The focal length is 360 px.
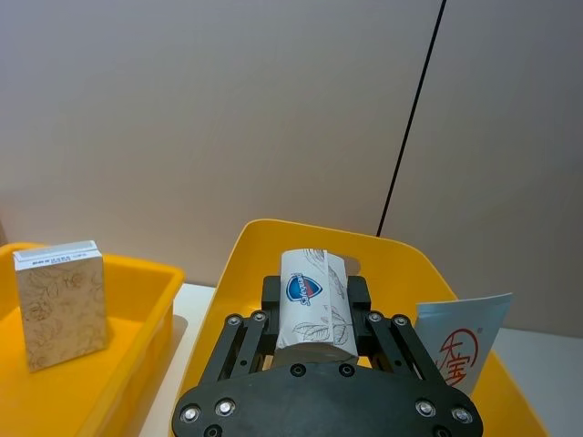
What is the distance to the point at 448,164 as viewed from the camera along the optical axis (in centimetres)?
41.5

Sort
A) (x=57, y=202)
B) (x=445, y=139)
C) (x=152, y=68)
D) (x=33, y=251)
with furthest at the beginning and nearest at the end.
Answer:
(x=57, y=202) > (x=445, y=139) > (x=152, y=68) > (x=33, y=251)

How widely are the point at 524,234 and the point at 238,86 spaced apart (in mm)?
393

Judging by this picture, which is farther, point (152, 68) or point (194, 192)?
point (194, 192)

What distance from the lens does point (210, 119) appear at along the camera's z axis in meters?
0.394

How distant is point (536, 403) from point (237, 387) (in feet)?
1.431

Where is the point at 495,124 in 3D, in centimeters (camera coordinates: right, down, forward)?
(22.6, -10.5, 39.7)

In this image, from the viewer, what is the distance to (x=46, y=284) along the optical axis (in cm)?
28.3

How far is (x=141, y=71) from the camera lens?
1.225ft

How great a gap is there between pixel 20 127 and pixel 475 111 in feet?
1.660

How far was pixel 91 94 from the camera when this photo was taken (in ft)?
1.253

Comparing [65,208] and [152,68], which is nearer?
[152,68]

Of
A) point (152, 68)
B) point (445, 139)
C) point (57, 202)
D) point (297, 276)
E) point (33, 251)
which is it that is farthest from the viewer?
point (57, 202)

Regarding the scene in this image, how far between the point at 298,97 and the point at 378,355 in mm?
308

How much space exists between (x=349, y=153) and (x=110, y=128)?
0.883ft

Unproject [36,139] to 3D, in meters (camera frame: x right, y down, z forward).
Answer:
(-0.290, -0.089, 0.401)

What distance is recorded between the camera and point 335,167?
1.367 feet

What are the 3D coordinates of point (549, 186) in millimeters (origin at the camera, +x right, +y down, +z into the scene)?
(308, -39, 425)

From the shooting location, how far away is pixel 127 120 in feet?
1.289

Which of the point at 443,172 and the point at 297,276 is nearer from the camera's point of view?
the point at 297,276

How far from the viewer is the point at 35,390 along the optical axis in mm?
289

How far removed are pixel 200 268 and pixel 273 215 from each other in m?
0.123

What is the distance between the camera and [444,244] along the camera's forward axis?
456 mm
